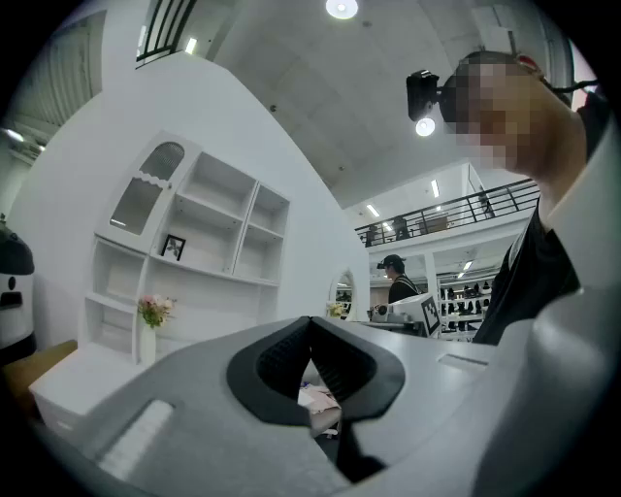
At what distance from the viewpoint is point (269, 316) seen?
0.891 metres

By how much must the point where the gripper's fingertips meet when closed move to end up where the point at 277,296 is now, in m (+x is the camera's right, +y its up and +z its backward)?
(-0.204, -0.259, -0.774)

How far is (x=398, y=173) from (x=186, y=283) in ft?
19.011

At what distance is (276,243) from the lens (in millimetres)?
1025

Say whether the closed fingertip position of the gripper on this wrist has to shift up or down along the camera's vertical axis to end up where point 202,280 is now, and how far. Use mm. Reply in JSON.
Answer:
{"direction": "down", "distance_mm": 150}

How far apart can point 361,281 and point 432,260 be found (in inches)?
96.02

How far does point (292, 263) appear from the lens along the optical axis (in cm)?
128.7

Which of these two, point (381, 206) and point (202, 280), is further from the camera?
point (381, 206)

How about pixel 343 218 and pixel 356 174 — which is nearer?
pixel 343 218

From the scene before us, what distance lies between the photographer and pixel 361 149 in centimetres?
420.4

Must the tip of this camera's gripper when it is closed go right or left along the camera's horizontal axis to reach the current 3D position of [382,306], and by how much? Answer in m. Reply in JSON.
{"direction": "right", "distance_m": 0.129}

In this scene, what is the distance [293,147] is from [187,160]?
1.418 metres

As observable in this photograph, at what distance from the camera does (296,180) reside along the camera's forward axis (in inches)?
61.52

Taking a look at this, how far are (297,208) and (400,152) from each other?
4.803 m

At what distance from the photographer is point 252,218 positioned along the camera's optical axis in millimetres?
1078

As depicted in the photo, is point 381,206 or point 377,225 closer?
point 377,225

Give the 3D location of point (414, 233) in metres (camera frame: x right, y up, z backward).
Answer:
(3.207, 0.406, -3.849)

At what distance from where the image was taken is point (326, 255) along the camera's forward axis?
1.661 m

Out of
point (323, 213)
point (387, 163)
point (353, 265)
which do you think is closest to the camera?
point (323, 213)

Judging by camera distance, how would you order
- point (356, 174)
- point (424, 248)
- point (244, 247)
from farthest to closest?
point (356, 174), point (424, 248), point (244, 247)

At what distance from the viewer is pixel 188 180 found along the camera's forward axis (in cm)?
69.7

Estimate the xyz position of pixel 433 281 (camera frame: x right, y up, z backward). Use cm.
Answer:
(300.1, -84.5, -285.2)

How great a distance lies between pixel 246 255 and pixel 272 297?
13.63 inches

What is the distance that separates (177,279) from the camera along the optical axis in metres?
0.671

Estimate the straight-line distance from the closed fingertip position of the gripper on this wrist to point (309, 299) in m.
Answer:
1.309

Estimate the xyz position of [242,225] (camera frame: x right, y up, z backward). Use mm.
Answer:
(-376, 121, -788)

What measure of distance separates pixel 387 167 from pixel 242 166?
16.688 ft
